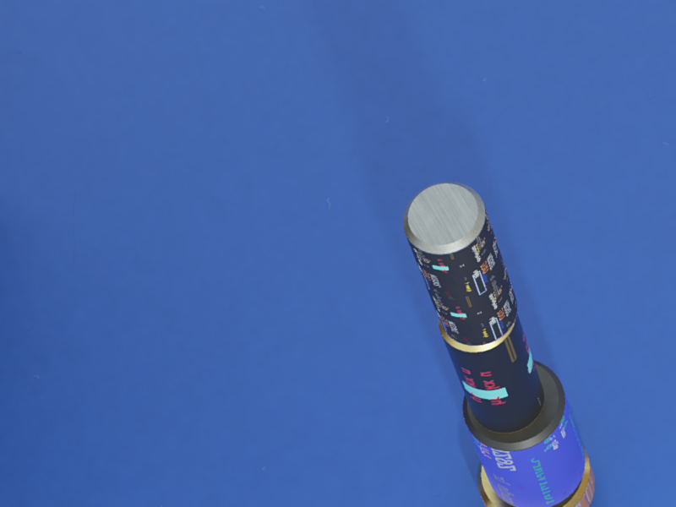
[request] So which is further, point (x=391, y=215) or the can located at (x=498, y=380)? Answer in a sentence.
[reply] From the camera's viewpoint, the farther of point (x=391, y=215) and the can located at (x=498, y=380) is point (x=391, y=215).
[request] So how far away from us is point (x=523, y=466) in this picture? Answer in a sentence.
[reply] In this image, the depth of point (x=523, y=466) is roughly 6.6 ft.
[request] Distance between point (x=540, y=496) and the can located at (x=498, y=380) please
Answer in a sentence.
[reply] Point (x=540, y=496) and the can located at (x=498, y=380) sit about 0.6 ft from each other.
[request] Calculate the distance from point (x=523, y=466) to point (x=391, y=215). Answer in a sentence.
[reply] Taking depth into account, point (x=523, y=466) and point (x=391, y=215) are 1.1 ft apart.
